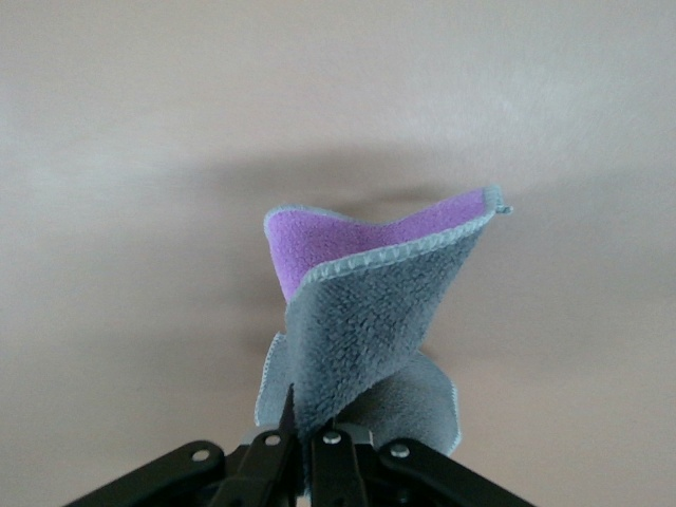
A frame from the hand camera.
Which is closer to where the photo was taken from, pixel (81, 445) or the towel seen at (370, 317)? Return JSON.
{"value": "towel seen at (370, 317)"}
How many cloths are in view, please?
There is one cloth in view.
Which sits further from the lens, pixel (85, 383) or pixel (202, 257)? Return JSON.
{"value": "pixel (85, 383)"}
Any idea how far the towel seen at (370, 317) is from pixel (138, 474)? Report lengths in inches. No need to be exact. Return JSON.
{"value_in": 3}
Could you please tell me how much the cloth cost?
I'm sorry, but the photo can't tell me what the cloth cost.
ok so pixel (138, 474) and pixel (188, 300), which one is further away from the camera in this shot
Return JSON.
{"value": "pixel (188, 300)"}
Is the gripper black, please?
Yes, the gripper is black.
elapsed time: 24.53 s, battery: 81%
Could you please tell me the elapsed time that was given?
It is 24.53 s.
